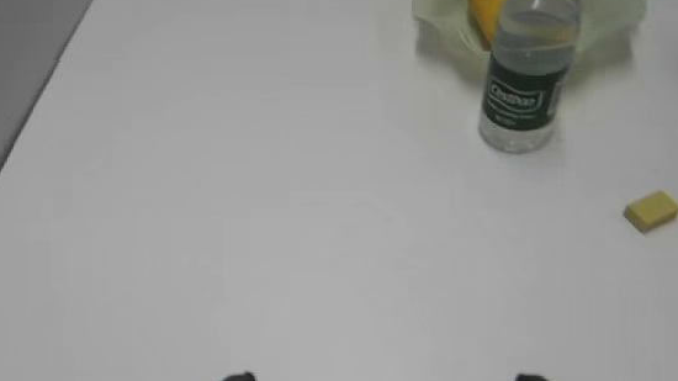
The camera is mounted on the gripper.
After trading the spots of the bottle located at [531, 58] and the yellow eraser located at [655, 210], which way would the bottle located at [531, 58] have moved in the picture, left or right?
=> right
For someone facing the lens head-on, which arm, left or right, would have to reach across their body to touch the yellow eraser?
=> right
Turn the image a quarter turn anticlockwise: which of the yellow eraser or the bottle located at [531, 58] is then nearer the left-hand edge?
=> the bottle
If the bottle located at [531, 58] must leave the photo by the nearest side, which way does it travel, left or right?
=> right
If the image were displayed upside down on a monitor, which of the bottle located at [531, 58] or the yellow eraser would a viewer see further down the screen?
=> the bottle
